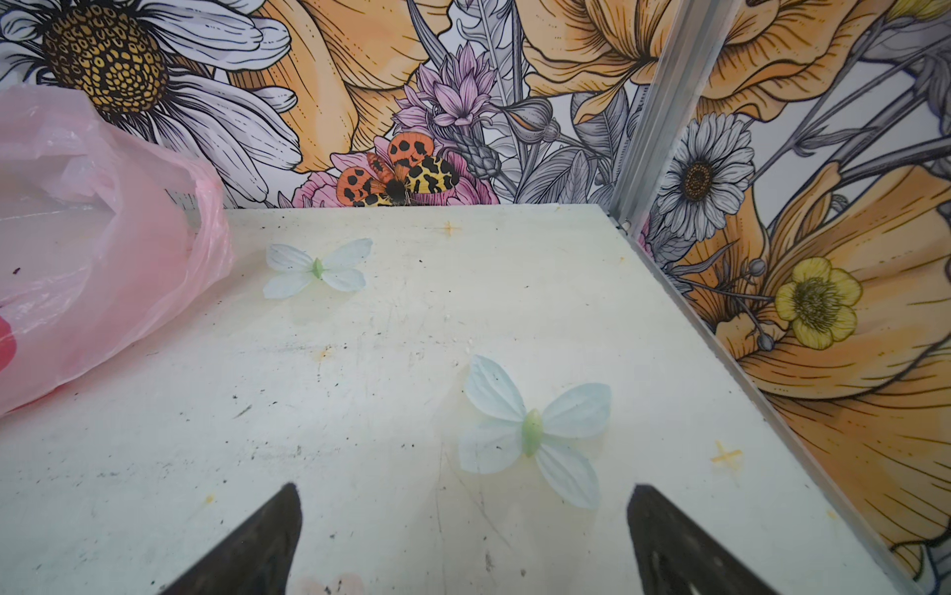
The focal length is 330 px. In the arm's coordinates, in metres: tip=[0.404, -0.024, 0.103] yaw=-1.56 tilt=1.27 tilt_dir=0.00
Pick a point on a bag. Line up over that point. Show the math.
Bag: at (107, 263)
Going straight down, the gripper lands at: (455, 582)
Gap right in the picture ≈ -0.212 m
Gap up in the picture ≈ 0.134 m
Picture right, in the arm's axes = (cos(yaw), sin(yaw)) = (cos(-1.56), sin(-1.56)) = (0.011, -1.000)
Picture up, in the arm's axes = (-sin(yaw), cos(yaw)) = (1.000, 0.011)
Move = gap right × picture right + gap up × picture up = -0.212 × (0.011, -1.000) + 0.134 × (1.000, 0.011) = (0.132, 0.213) m
Target = tip + move = (0.404, -0.024) + (0.132, 0.213) = (0.536, 0.189) m
Length of the move = √(0.132² + 0.213²) = 0.251 m
Lined up before the move (within 0.02 m)? 0.251 ≥ 0.02, so no
